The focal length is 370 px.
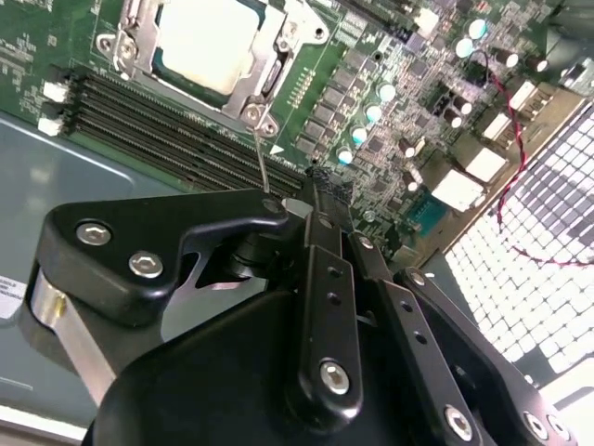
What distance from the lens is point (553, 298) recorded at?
0.451ft

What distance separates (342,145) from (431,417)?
0.552 ft

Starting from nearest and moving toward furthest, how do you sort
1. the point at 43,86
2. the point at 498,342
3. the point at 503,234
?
the point at 498,342 → the point at 503,234 → the point at 43,86

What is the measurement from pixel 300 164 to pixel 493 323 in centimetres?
13.0

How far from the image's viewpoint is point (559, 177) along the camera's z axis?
15.8 centimetres

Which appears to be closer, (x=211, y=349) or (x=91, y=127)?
(x=211, y=349)

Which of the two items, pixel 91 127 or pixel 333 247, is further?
pixel 91 127

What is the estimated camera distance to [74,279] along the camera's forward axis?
0.068 meters

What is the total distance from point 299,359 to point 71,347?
0.150 feet

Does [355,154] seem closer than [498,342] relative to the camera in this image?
No

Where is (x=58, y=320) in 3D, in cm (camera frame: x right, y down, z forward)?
(-4.8, 2.0, 7.4)

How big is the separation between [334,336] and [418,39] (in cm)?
15.0

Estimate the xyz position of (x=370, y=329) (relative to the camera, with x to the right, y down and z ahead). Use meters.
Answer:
(0.018, 0.026, 0.089)

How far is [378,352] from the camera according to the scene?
0.083 metres

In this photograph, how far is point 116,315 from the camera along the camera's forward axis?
69mm

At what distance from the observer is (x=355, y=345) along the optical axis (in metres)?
0.072

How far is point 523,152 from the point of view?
0.179 m

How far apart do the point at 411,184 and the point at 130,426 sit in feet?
0.633

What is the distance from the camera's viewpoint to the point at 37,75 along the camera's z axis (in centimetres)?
19.7

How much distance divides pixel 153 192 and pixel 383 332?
17.7 cm

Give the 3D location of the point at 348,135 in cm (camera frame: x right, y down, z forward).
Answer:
(3.0, -4.9, 20.9)

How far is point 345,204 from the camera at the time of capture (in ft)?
0.489

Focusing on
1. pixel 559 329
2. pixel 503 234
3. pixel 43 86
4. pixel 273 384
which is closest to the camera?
pixel 273 384
